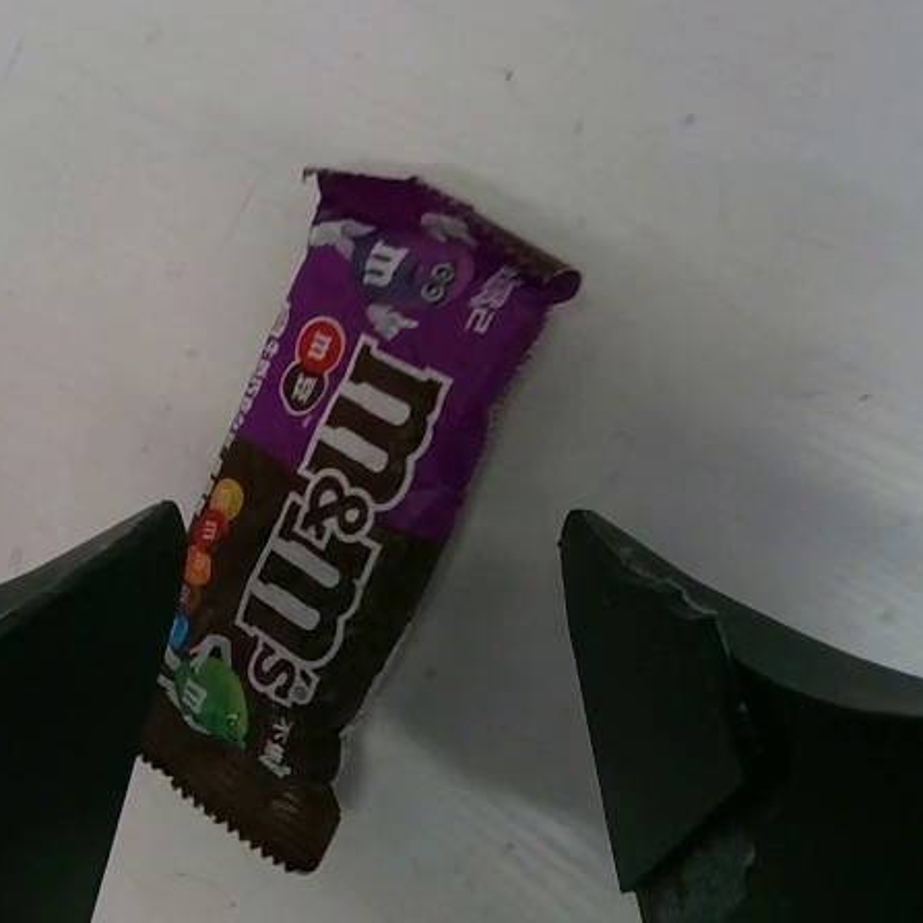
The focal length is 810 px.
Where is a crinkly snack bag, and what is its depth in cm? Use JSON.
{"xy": [407, 329], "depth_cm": 14.6}
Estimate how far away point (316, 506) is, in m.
0.15
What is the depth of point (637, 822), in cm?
10.4
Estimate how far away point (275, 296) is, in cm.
17.9
